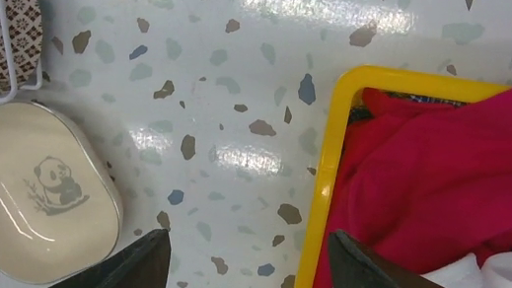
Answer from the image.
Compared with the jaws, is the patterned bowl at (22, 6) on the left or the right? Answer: left
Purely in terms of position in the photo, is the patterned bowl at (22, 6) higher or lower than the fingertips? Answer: higher
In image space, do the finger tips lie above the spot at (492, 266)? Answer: yes
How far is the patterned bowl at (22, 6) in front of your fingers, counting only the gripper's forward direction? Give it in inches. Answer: roughly 7.0 inches
